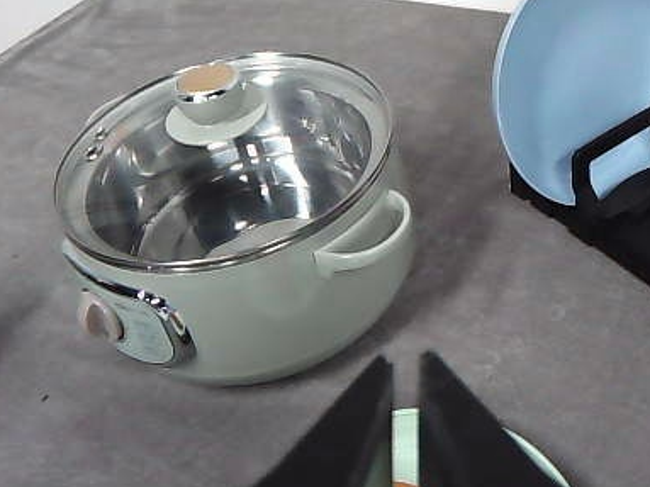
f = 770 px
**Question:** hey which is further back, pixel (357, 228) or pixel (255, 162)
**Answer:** Pixel (255, 162) is deeper.

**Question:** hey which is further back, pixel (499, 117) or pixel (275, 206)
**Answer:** Pixel (275, 206) is deeper.

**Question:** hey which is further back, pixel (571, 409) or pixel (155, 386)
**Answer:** Pixel (155, 386) is deeper.

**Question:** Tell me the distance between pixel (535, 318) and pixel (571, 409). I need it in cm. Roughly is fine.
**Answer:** Estimated: 8 centimeters.

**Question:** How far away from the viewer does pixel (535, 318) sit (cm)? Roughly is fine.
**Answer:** 56 centimeters or so.

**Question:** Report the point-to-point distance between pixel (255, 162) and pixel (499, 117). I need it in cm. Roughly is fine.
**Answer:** I'd say 20 centimeters.

